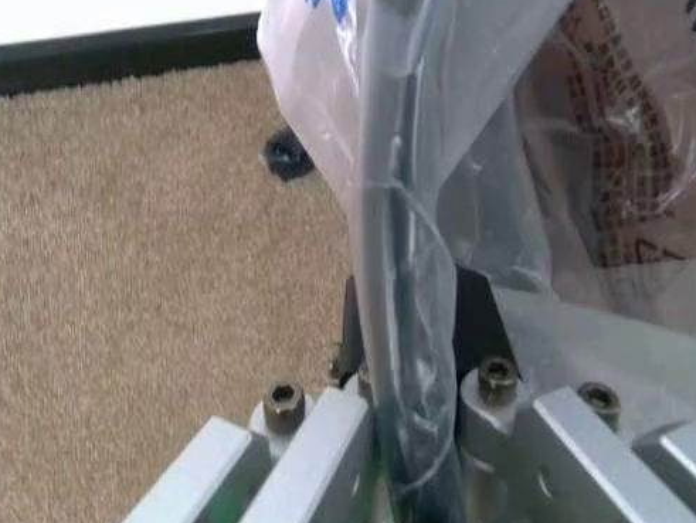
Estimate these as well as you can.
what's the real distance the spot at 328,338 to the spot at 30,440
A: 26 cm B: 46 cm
A
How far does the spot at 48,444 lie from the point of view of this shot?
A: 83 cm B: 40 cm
B
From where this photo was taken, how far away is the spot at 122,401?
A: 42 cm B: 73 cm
A
